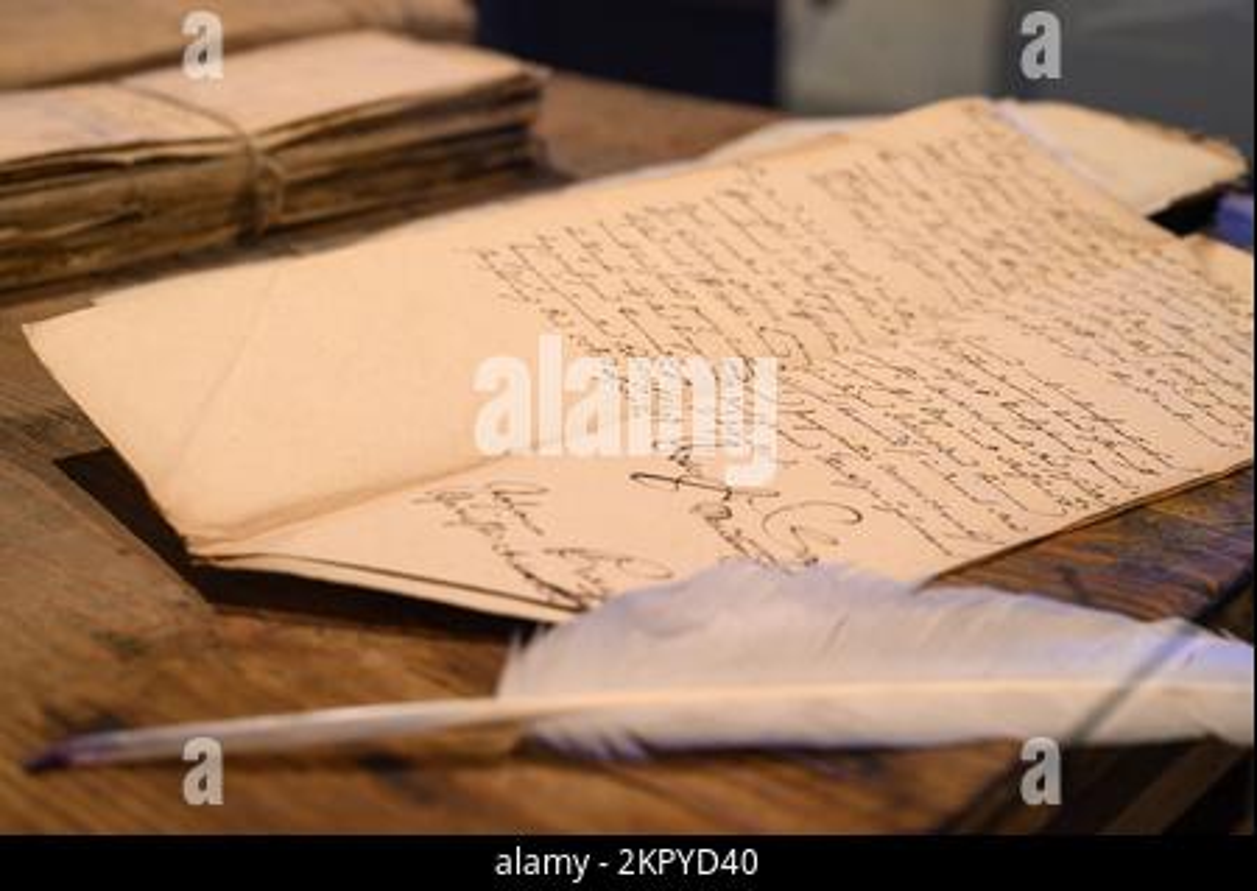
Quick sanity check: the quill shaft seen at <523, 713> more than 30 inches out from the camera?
no
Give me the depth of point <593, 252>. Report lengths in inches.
25.5 inches
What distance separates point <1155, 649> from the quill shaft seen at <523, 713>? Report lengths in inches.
5.2 inches
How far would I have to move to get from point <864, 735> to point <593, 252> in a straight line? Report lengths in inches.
7.8 inches
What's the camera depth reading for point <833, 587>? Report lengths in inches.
20.7 inches
